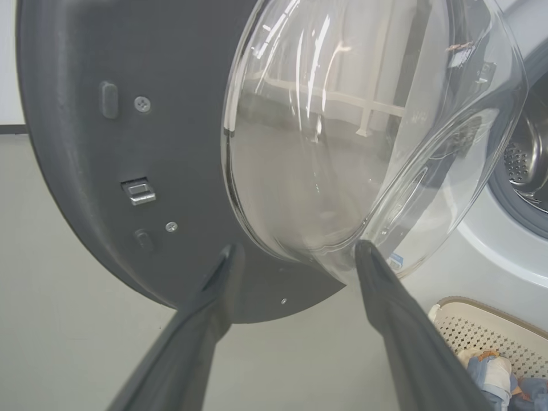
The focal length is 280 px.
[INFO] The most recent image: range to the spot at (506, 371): 41.2 cm.
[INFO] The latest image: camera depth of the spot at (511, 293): 44.7 cm.
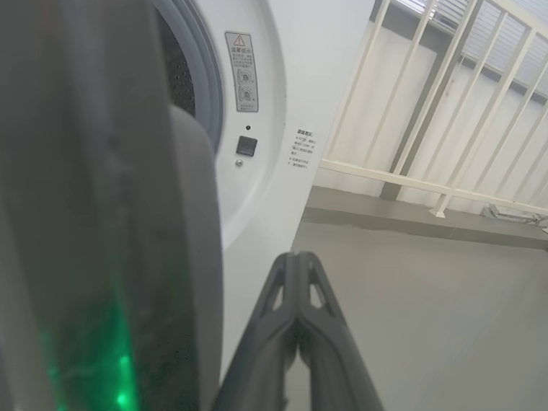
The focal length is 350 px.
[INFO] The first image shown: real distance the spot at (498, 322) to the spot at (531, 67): 43.1 cm.
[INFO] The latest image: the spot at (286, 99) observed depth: 38.6 cm.
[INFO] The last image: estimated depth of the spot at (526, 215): 172.5 cm.
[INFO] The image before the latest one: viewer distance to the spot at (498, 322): 46.6 cm.
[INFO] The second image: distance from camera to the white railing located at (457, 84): 130.3 cm.
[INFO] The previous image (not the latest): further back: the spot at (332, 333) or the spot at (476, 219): The spot at (332, 333).
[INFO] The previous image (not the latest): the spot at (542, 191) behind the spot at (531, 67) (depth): 27.6 cm.
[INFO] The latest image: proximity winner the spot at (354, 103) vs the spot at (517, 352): The spot at (517, 352).
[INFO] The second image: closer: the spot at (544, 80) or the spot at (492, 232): The spot at (544, 80).
